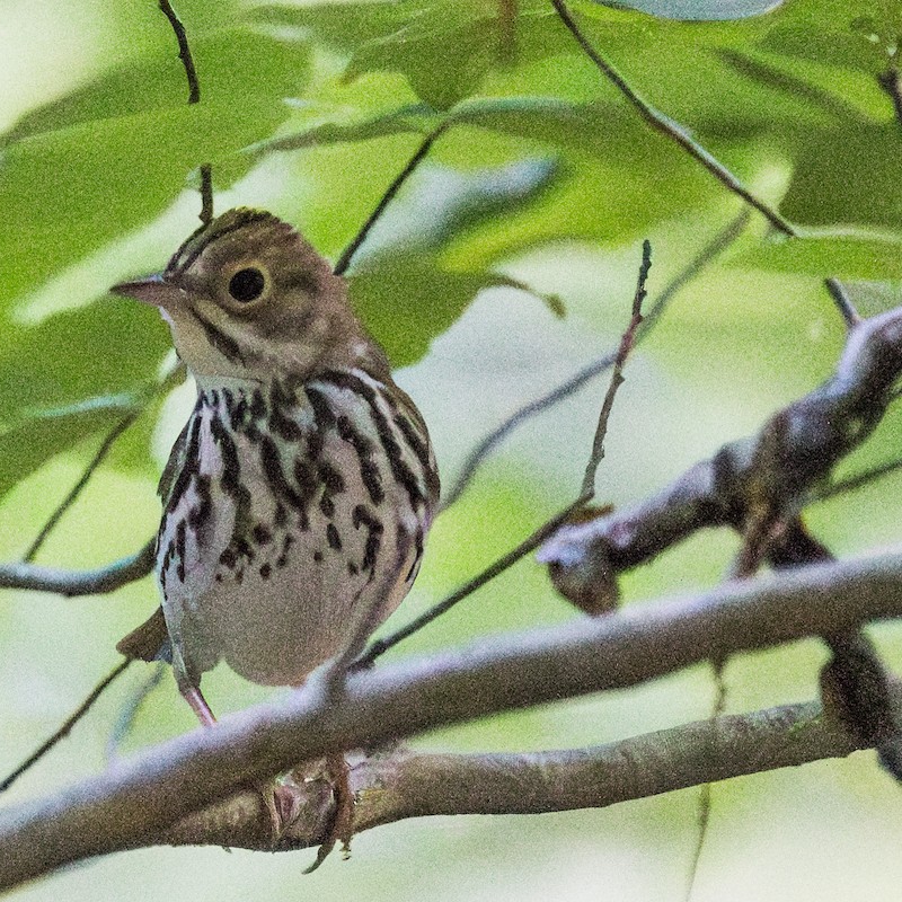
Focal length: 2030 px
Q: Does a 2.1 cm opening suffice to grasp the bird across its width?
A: No.
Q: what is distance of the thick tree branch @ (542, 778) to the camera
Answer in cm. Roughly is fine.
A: The estimated depth of the thick tree branch @ (542, 778) from the camera is 39 cm.
